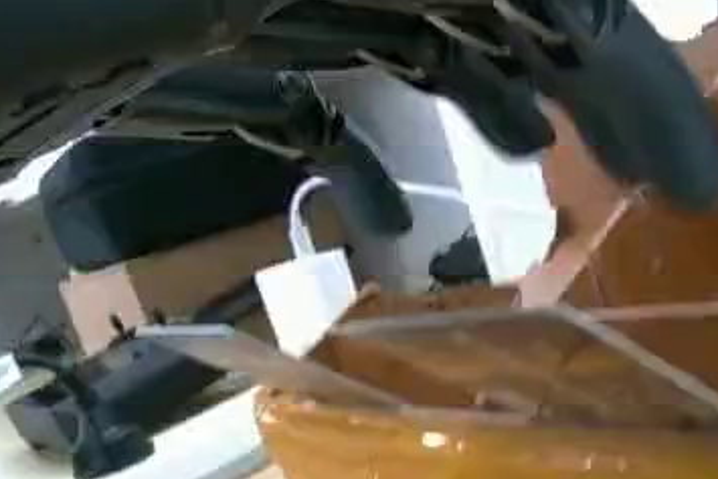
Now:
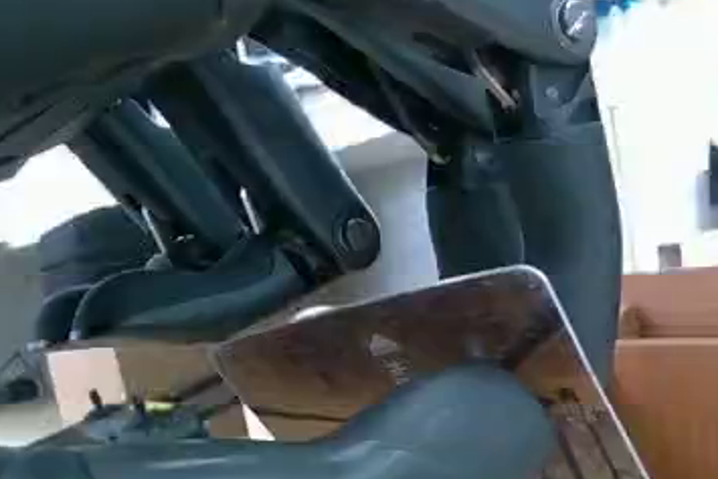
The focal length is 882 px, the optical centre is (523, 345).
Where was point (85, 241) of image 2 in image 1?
[83, 169]
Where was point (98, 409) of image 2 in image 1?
[121, 334]
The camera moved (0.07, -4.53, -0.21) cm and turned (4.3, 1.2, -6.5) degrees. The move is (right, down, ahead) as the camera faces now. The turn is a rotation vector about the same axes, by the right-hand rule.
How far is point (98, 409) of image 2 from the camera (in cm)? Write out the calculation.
Match in image 1: (121, 334)
Lens distortion: small
Without the rotation = (121, 334) rotated by (-4.3, -1.2, 6.5) degrees = (99, 353)
Shift in y = 353 - 409 = -56 px
Pixels from centre = 353 - 345 = 8 px
Depth = (focal length * move down - pixels from centre * move ahead) / shift = (882 * (-4.53) - 8 * (-0.21)) / (-56) = (-3995.46 - (-1.68)) / (-56) = -3993.78 / (-56) = 71.3 cm
